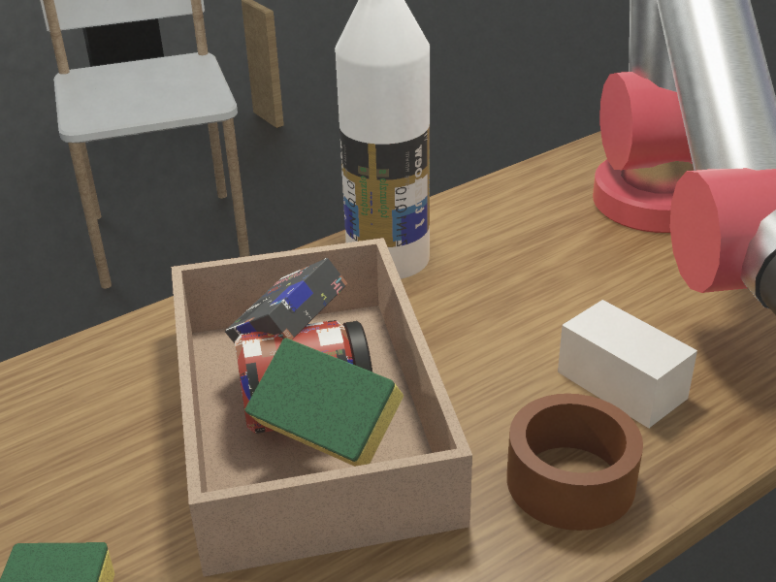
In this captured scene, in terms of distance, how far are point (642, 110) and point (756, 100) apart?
0.574 ft

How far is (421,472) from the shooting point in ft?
2.320

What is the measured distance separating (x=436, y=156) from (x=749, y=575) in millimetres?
1778

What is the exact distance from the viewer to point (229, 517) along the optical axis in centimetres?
69.1

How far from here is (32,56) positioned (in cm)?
404.7

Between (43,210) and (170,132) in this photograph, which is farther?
(170,132)

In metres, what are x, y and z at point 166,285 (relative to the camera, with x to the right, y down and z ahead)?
(-0.597, -0.014, 2.679)

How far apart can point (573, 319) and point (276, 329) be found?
0.262m

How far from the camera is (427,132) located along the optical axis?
3.142 ft

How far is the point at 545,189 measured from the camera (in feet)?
3.836

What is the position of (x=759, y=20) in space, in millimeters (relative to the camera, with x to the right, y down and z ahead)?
(1566, -1137, 4190)

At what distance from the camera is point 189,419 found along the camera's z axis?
746mm

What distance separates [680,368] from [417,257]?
1.002 ft

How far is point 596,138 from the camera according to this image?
4.182 feet

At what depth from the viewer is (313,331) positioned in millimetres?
813

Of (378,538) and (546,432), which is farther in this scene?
(546,432)

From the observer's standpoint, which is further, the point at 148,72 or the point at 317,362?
the point at 148,72
